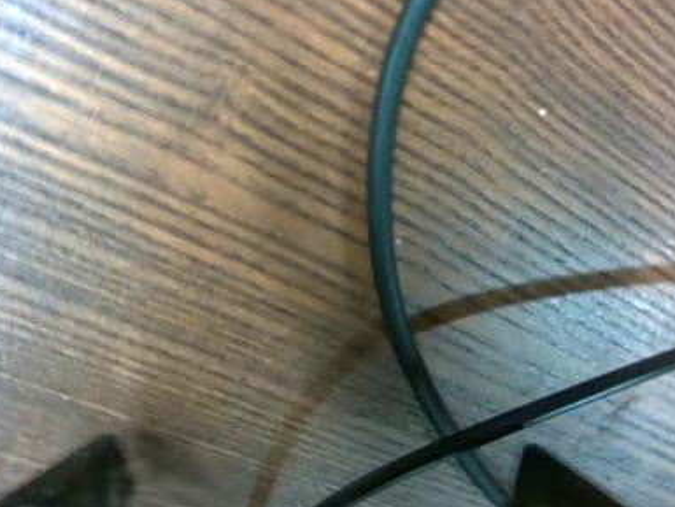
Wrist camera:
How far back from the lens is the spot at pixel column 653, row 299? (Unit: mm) Roughly 116 millimeters
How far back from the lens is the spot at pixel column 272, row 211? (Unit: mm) Roughly 95 millimeters
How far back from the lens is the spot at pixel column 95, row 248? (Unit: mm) Roughly 91 millimeters
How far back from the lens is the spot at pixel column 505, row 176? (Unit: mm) Roughly 102 millimeters
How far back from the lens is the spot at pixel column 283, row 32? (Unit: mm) Roughly 88 millimeters
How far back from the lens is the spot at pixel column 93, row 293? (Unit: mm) Roughly 93 millimeters
